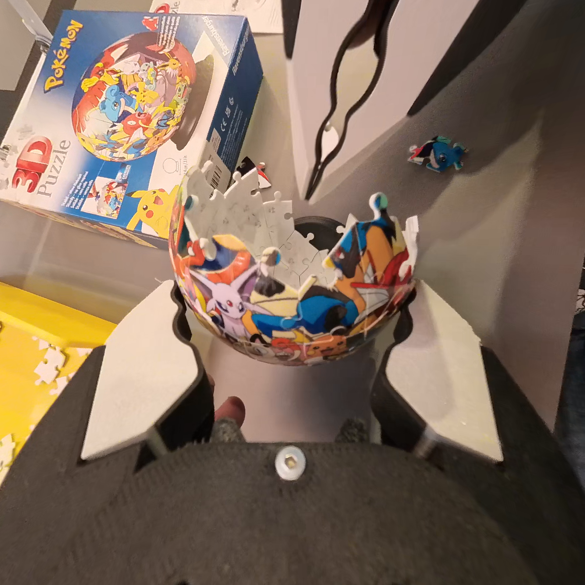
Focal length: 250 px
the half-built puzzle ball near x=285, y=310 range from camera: 7.9 cm.
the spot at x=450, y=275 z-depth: 18.3 cm.
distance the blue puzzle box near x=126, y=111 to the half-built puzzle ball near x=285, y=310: 24.3 cm.
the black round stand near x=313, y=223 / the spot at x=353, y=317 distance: 13.7 cm.
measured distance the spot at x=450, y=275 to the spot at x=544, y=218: 7.4 cm.
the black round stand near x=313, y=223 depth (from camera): 20.4 cm.
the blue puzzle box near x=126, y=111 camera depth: 20.5 cm.
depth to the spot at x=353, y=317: 8.4 cm.
